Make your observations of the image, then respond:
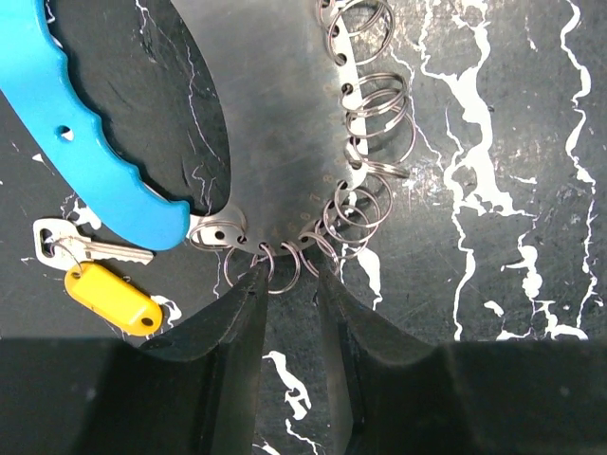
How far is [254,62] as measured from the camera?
0.433ft

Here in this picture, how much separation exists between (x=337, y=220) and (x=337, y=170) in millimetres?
23

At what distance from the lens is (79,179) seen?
147mm

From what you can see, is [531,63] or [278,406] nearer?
[531,63]

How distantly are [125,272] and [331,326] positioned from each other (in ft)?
0.392

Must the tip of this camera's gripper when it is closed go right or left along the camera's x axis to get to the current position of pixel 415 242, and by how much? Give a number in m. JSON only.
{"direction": "right", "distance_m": 0.054}

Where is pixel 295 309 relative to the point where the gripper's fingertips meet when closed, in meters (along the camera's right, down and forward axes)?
(0.001, 0.020, 0.030)

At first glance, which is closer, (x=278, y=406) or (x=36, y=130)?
(x=36, y=130)

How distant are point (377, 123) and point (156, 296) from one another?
5.04 inches

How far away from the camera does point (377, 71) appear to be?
133 mm

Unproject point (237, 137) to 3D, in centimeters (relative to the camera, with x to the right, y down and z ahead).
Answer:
(-2.3, -3.6, 14.3)

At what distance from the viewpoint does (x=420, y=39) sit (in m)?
0.128

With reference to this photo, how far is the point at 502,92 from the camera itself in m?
0.135

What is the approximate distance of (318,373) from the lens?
0.197 metres

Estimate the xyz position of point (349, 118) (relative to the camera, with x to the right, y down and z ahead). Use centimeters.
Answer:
(2.0, -4.2, 13.7)

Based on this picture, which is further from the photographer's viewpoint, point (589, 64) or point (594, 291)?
point (594, 291)

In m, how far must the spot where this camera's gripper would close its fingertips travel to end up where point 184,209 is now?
0.052

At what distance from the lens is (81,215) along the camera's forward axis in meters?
0.161

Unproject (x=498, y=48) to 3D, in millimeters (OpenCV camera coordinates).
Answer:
(71, -64, 129)

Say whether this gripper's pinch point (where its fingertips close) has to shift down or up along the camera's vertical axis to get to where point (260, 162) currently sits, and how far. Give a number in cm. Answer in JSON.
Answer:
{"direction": "up", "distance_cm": 4.5}

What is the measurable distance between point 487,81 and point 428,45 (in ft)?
0.084

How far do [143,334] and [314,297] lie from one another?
0.287 ft

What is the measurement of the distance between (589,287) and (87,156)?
22.4cm

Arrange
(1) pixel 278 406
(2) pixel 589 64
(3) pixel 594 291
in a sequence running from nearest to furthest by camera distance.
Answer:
(2) pixel 589 64, (3) pixel 594 291, (1) pixel 278 406

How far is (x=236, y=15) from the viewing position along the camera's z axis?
0.126 metres

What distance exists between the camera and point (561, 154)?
143 millimetres

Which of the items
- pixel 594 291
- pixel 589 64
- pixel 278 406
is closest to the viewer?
pixel 589 64
